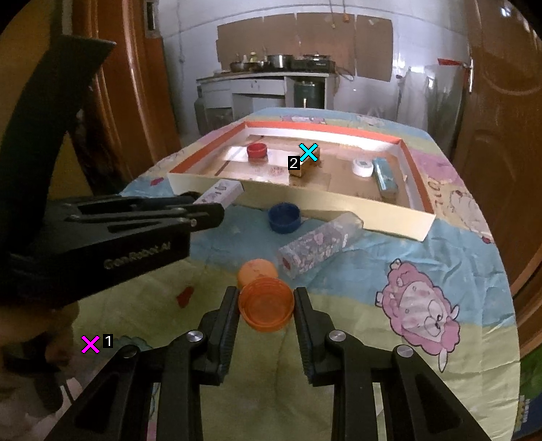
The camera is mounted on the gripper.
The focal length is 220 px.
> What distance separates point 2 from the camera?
About 0.288 metres
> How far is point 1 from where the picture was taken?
About 0.116 metres
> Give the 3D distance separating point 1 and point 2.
About 0.323 metres
